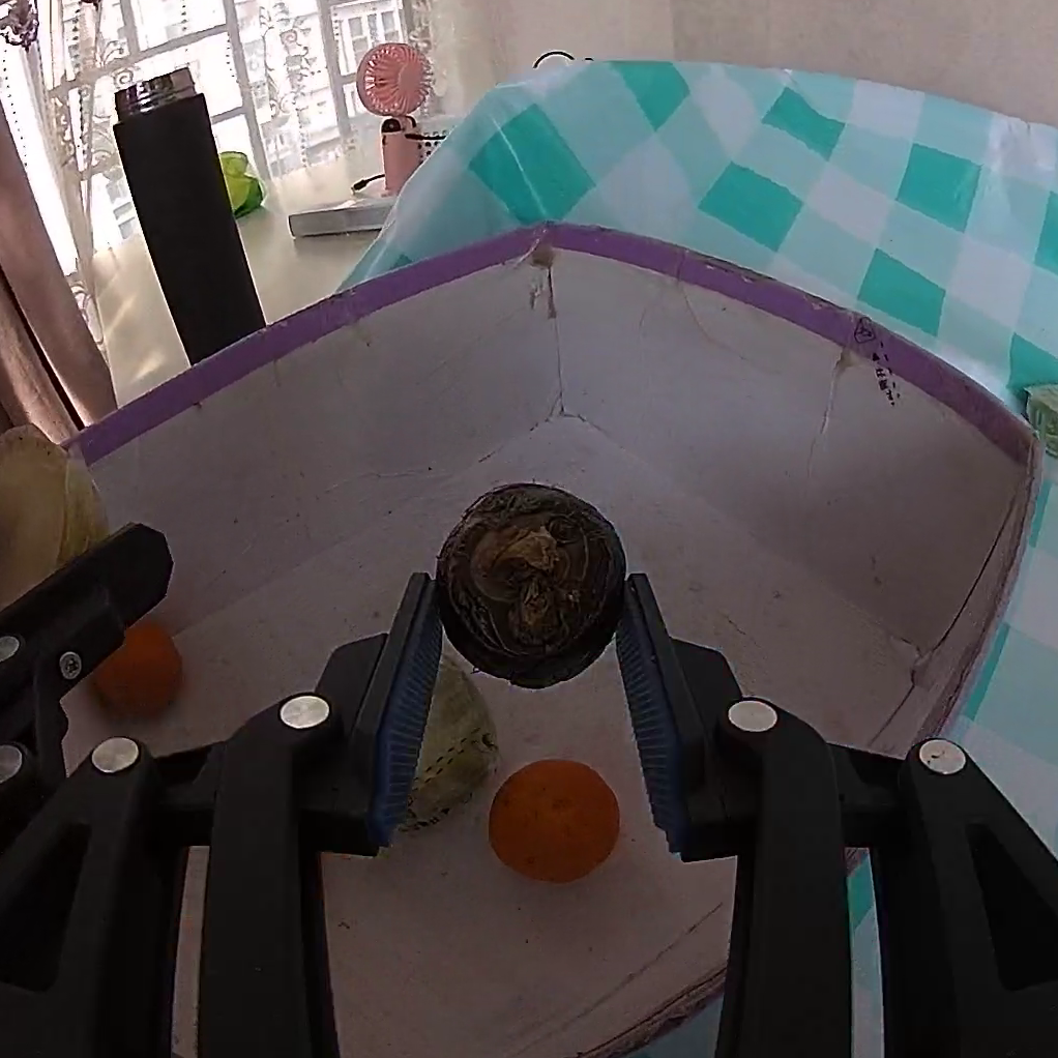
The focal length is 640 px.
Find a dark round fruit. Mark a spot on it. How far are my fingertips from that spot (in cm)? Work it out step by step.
Where the fingertips would meet: at (534, 613), depth ≈ 12.9 cm
Dark round fruit: at (532, 570), depth ≈ 11.1 cm
Ahead = object depth - fingertip depth = 11.1 - 12.9 = -1.8 cm
Right of the fingertips ≈ 0.0 cm
Down from the fingertips ≈ -1.3 cm
Straight-line distance = √(ahead² + right² + down²) = √((-1.8)² + 0.0² + (-1.3)²) = 2.2 cm
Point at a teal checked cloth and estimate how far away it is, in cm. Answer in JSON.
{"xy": [987, 253], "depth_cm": 34.9}
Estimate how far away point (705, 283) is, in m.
0.25
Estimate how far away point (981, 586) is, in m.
0.17
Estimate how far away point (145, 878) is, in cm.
5.1
